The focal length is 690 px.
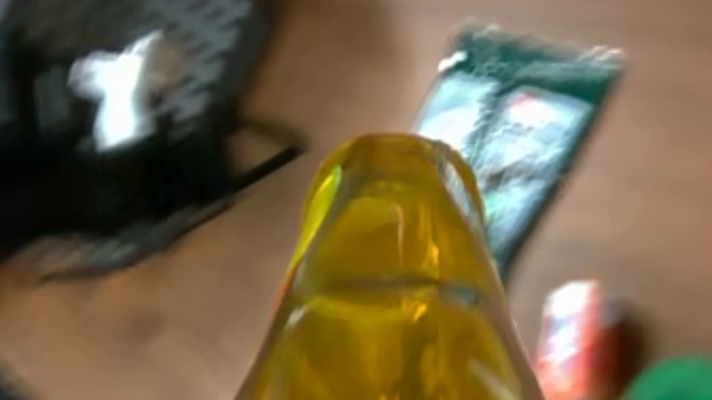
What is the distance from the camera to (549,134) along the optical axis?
522mm

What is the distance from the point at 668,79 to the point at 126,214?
38.2 centimetres

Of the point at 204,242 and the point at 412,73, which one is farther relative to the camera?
the point at 204,242

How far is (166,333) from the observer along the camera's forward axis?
727 millimetres

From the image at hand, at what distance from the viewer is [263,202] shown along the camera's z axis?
69.2 cm

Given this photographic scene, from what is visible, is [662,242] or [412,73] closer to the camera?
[662,242]

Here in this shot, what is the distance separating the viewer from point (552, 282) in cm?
49.6

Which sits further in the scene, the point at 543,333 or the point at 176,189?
the point at 543,333

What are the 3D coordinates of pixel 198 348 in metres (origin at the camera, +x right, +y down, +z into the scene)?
(-0.160, 0.151, 0.693)

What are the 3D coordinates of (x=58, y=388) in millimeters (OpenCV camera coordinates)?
(-358, 227, 816)

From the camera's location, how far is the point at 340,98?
66.8cm

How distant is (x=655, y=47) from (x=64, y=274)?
0.72m

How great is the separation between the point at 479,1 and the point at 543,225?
0.704 feet

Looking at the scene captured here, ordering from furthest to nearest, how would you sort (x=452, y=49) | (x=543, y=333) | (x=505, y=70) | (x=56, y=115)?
(x=452, y=49) → (x=505, y=70) → (x=543, y=333) → (x=56, y=115)

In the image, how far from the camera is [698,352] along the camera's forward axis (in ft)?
1.40

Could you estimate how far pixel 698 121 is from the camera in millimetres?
469

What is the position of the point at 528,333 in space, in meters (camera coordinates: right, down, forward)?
(0.126, 0.098, 0.496)

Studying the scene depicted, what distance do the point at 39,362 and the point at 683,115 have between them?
2.544 ft

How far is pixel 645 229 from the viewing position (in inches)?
18.45

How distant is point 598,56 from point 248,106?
1.213 feet

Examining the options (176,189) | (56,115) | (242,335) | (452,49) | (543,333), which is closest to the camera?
(56,115)

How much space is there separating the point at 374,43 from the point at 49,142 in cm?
34.4

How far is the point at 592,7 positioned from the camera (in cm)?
53.9
